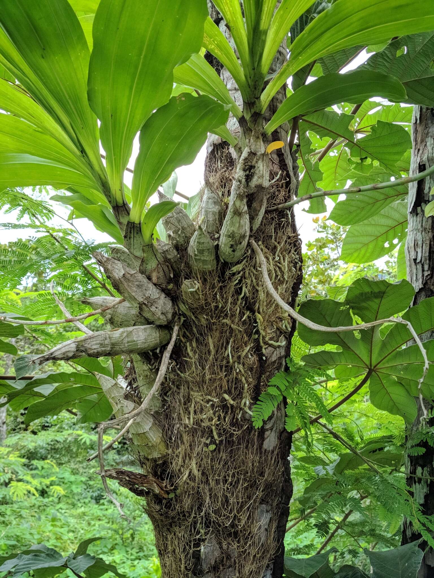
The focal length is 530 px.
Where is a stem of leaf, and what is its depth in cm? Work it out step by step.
Position in the image: (341, 400)
Edges: (293, 434), (371, 374)
Apparent span = √((371 − 293)² + (434 − 374)²) = 98 px
Physical span ≈ 14.2 cm
Depth = focal length × physical span ÷ apparent span = 530 × 14.2 ÷ 98 = 76.8 cm
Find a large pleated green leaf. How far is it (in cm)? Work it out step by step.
Position in the image: (336, 93)
Edges: (266, 126), (396, 78)
Apparent span = √((396 − 266)² + (126 − 78)²) = 139 px
Physical span ≈ 14.8 cm
Depth = focal length × physical span ÷ apparent span = 530 × 14.8 ÷ 139 = 56.4 cm
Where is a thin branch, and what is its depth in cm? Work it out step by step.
Position in the image: (335, 329)
Edges: (249, 242), (427, 360)
Apparent span = √((427 − 249)² + (360 − 242)²) = 214 px
Physical span ≈ 22.4 cm
Depth = focal length × physical span ÷ apparent span = 530 × 22.4 ÷ 214 = 55.5 cm
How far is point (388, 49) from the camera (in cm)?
68.9
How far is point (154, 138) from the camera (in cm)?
52.9
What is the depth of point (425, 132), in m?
0.828
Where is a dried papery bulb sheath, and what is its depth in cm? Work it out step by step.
Position in the image: (107, 344)
Edges: (27, 358), (169, 332)
Apparent span = √((169 − 27)² + (358 − 332)²) = 144 px
Physical span ≈ 15.2 cm
Depth = focal length × physical span ÷ apparent span = 530 × 15.2 ÷ 144 = 55.9 cm
